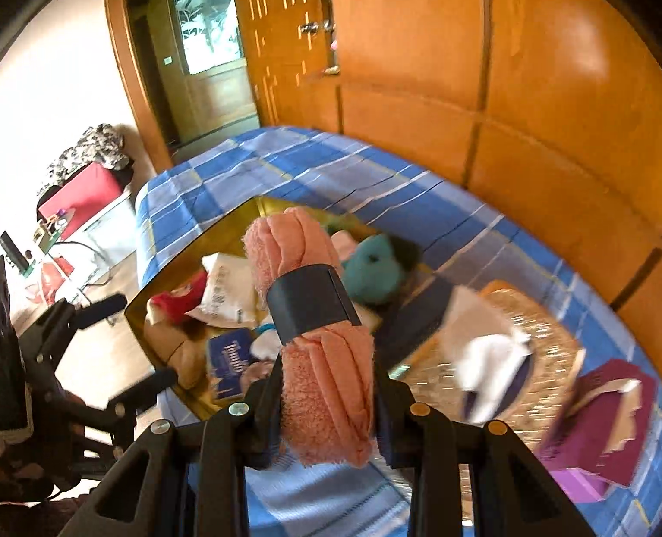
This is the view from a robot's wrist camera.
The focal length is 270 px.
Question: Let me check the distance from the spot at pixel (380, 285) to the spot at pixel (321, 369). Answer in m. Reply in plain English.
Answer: The spot at pixel (321, 369) lies at a distance from the spot at pixel (380, 285) of about 0.18 m.

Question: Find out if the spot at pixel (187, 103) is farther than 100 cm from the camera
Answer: Yes.

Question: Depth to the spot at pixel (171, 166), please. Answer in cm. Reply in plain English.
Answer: The spot at pixel (171, 166) sits 148 cm from the camera.

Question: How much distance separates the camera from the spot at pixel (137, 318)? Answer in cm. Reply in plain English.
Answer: In this image, the depth of the spot at pixel (137, 318) is roughly 28 cm.

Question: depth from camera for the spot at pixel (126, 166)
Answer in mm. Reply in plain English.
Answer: The spot at pixel (126, 166) sits 1031 mm from the camera.

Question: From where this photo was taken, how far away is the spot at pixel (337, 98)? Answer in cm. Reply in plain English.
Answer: The spot at pixel (337, 98) has a depth from the camera of 61 cm.

